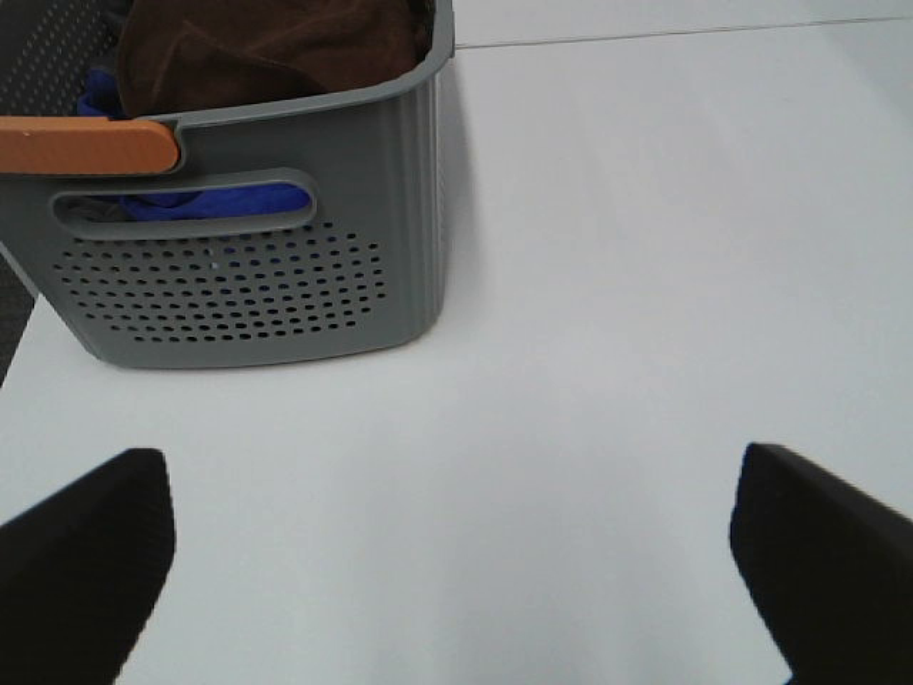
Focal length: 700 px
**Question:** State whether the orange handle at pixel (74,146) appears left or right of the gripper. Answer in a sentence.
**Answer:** With the gripper as reference, the orange handle at pixel (74,146) sits to the left.

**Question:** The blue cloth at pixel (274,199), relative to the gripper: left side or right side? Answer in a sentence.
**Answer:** Relative to the gripper, the blue cloth at pixel (274,199) is on the left.

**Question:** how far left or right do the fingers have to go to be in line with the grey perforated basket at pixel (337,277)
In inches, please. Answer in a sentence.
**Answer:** The sideways correction needed to align the end effector with the grey perforated basket at pixel (337,277) is 2.4 in to the left.

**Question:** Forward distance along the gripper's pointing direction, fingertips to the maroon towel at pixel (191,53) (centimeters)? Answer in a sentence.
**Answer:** The maroon towel at pixel (191,53) lies ahead of the gripper tips, along the gripper axis, by 37.8 cm.

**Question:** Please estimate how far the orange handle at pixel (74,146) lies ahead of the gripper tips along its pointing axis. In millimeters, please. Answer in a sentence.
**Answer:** The remaining forward travel before the fingers are even with the orange handle at pixel (74,146) is 203 mm.

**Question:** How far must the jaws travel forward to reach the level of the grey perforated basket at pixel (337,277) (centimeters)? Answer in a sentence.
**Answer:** The axial distance from the jaws to the grey perforated basket at pixel (337,277) is 27.1 cm.

